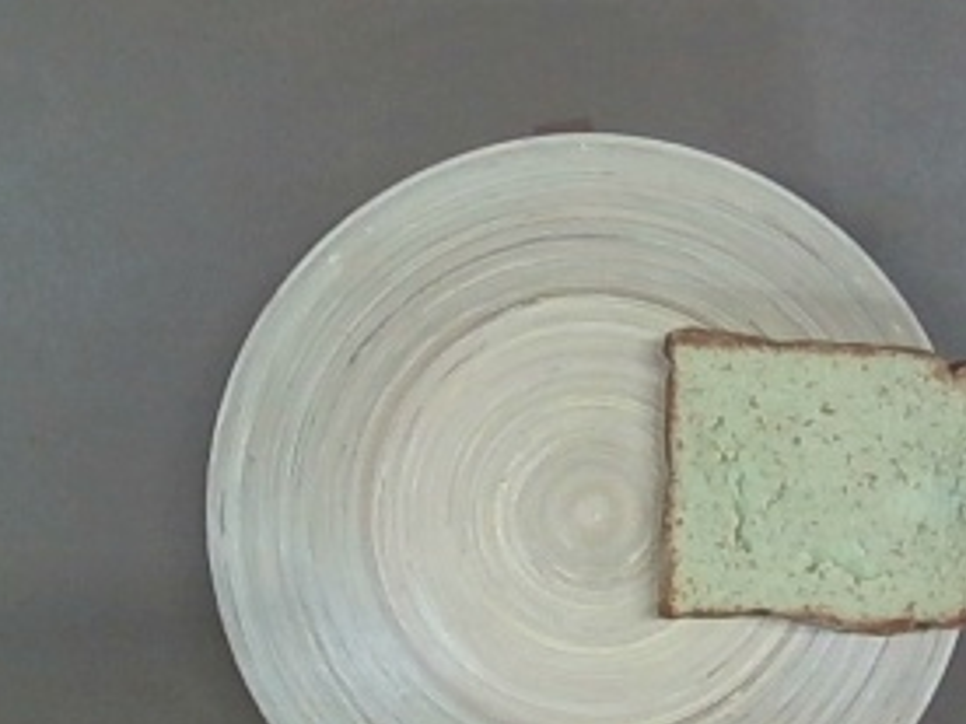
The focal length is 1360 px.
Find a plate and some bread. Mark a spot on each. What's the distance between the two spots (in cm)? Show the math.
Plate: at (474, 529), depth ≈ 56.1 cm
Bread: at (841, 484), depth ≈ 52.1 cm
Difference in the image plane ≈ 14.7 cm
Depth difference = 56.1 - 52.1 = 4.0 cm
Straight-line distance = √(difference in the image plane² + depth difference²) = √(14.7² + 4.0²) = 15.2 cm
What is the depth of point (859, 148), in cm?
55.5
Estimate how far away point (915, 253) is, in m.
0.560
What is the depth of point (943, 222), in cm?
55.9
